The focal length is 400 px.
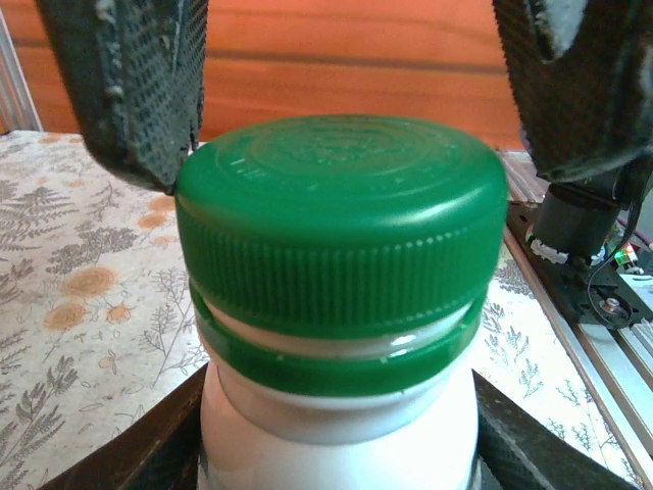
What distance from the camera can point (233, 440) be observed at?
60 mm

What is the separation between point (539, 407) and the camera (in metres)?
0.26

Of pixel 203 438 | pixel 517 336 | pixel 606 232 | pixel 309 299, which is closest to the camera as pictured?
pixel 309 299

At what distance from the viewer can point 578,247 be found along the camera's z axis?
36.4cm

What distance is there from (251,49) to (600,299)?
54.7 cm

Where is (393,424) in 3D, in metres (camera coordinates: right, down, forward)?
(0.010, 0.027, 0.059)

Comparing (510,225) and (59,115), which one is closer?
(510,225)

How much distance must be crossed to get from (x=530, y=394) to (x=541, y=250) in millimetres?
168

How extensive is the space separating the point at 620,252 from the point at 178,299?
42.5 centimetres

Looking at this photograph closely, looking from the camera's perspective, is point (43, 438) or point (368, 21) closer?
point (43, 438)

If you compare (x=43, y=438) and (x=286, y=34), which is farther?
(x=286, y=34)

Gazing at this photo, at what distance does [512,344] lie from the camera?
0.30 meters

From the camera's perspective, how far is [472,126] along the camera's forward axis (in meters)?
0.65

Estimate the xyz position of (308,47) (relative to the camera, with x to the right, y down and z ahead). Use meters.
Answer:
(-0.027, -0.291, 0.587)

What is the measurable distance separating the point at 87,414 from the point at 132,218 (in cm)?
23.8

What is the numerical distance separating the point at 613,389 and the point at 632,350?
0.05 m

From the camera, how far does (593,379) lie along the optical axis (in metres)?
0.28

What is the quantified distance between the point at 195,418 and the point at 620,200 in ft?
1.22

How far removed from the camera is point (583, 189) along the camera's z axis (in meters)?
0.34

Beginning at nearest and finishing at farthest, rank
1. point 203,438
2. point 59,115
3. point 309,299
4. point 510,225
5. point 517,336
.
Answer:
point 309,299 < point 203,438 < point 517,336 < point 510,225 < point 59,115

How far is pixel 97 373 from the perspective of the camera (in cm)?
26.0

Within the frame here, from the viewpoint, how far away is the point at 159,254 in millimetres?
372

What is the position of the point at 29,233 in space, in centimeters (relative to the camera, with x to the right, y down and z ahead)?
(-29.7, -1.1, 39.2)
